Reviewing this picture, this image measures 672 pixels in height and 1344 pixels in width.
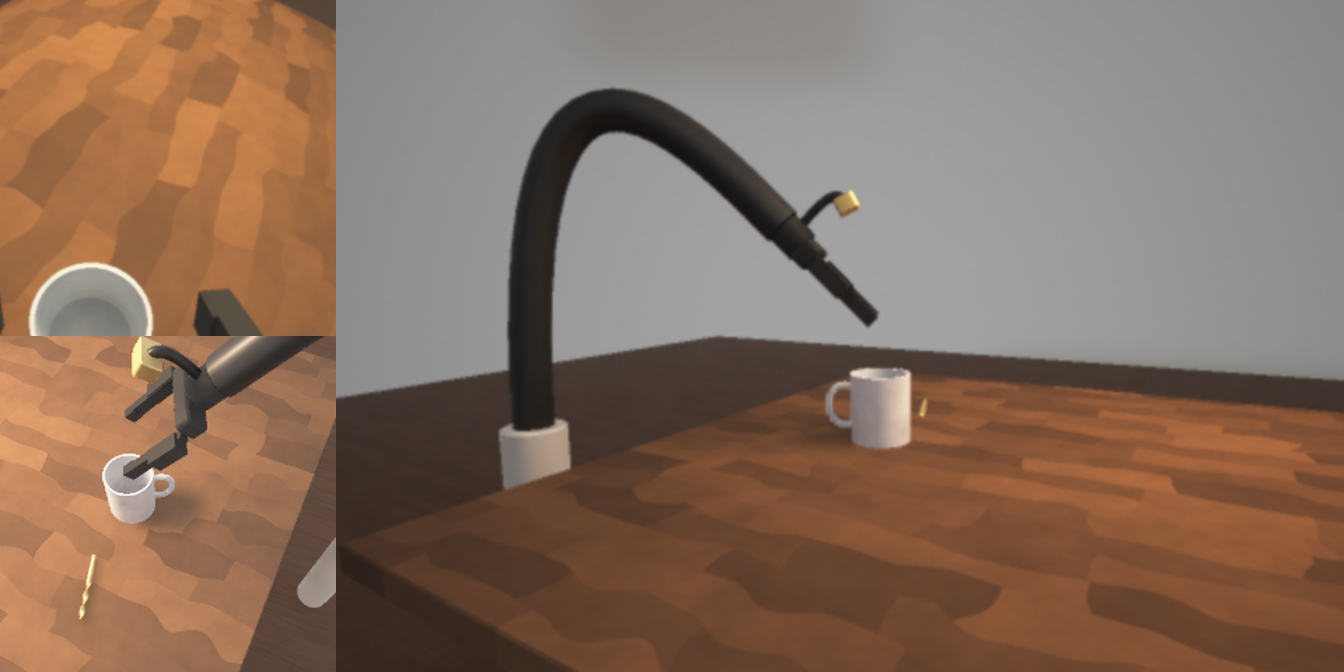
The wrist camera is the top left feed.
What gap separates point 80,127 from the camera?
42.0cm

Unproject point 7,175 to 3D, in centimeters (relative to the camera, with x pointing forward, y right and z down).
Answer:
(35.4, -19.0, 0.5)

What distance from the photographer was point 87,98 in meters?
0.457

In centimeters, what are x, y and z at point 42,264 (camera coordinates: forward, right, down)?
(30.1, -12.5, 9.7)

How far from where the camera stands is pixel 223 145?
453mm

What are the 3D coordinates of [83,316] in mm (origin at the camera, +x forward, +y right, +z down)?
(276, -76, 140)

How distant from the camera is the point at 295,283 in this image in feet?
1.156

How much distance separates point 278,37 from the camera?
0.720 meters

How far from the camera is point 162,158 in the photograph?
1.366ft

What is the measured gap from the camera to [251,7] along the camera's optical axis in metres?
0.804

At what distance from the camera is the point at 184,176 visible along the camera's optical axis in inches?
15.99

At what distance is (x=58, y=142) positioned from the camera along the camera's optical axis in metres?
0.398
